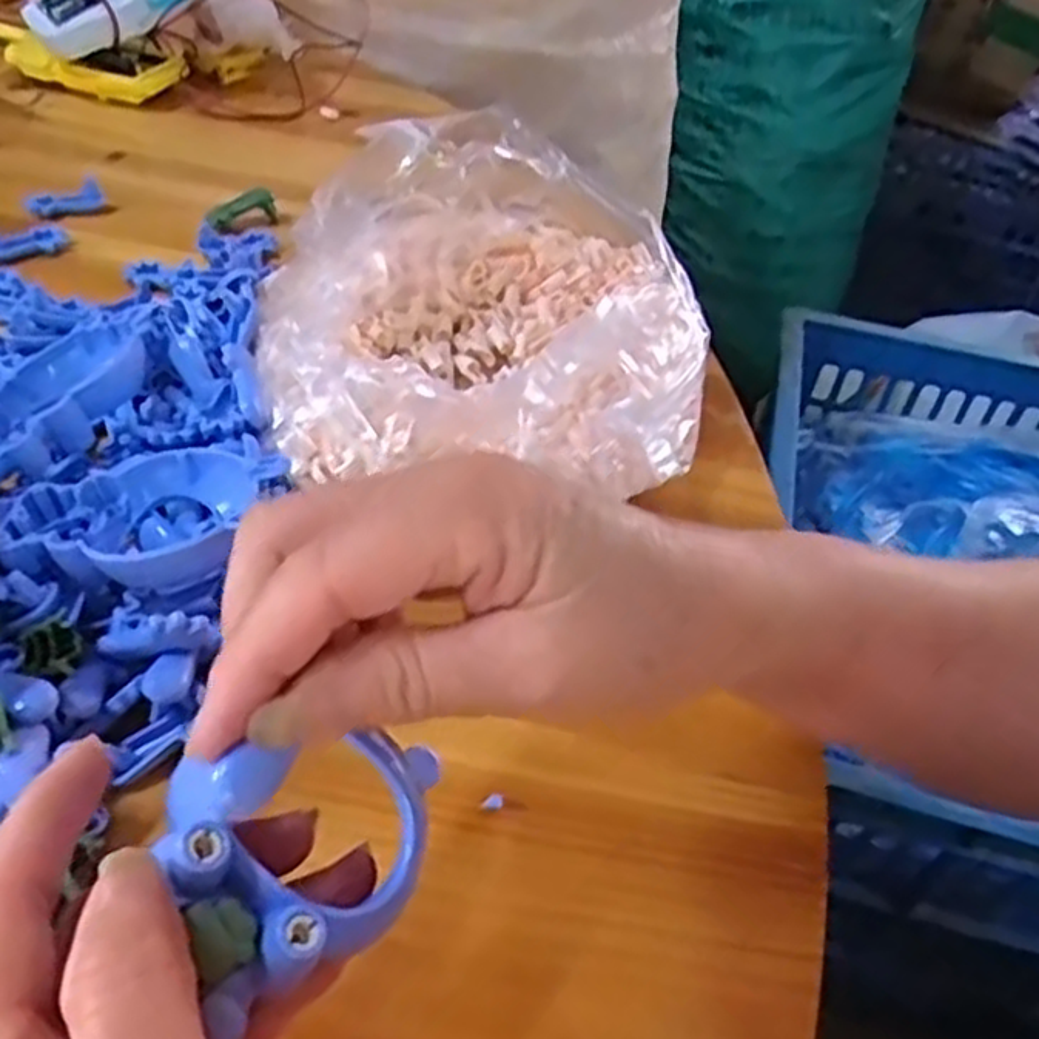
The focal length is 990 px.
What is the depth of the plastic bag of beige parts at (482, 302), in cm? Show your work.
Endpoints: (258, 327), (708, 327)
Physical span ≈ 19.1 cm
Span in the image = 708 − 258 = 450 px
Distance from the camera = focal length × physical span ÷ span in the image = 990 × 19.1 ÷ 450 = 42.0 cm
